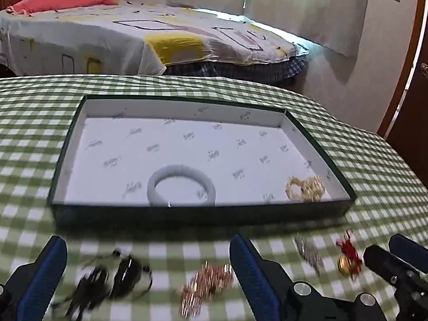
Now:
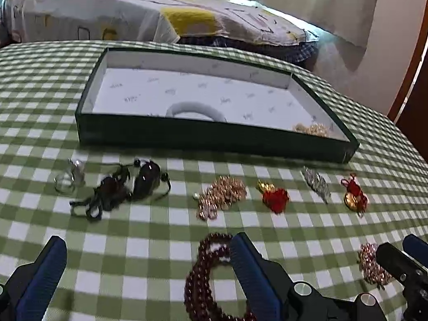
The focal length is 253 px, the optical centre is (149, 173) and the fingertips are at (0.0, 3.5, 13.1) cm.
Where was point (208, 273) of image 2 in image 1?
out of view
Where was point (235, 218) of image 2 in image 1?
[219, 311]
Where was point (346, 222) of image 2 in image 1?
[338, 291]
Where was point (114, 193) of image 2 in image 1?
[94, 294]
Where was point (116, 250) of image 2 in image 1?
out of view
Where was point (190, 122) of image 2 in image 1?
[172, 208]
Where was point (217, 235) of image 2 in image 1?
out of view
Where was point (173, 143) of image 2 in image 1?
[156, 220]
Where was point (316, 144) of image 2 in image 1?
[310, 209]
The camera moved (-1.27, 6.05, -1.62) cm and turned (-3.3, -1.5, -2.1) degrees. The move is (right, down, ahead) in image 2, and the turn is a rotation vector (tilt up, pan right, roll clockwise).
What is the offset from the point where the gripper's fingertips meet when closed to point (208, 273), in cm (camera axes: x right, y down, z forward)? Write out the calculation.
In image 1: out of view, so can't triangulate
Depth by eye ≈ 14.7 cm
Right of the camera ≈ 3.7 cm
Down from the camera ≈ 6.3 cm
From the fingertips = (right, down, depth) − fingertips = (3.7, 6.3, 14.7) − (0.0, 3.5, 13.1) = (3.7, 2.8, 1.6) cm
Between the fingers? no
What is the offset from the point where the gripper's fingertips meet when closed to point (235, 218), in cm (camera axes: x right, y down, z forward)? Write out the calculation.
In image 1: (219, 311)
Lens distortion: too large to triangulate
Depth by eye ≈ 18.5 cm
Right of the camera ≈ 6.7 cm
Down from the camera ≈ 3.5 cm
From the fingertips = (right, down, depth) − fingertips = (6.7, 3.5, 18.5) − (0.0, 3.5, 13.1) = (6.7, 0.0, 5.4) cm
Between the fingers? no
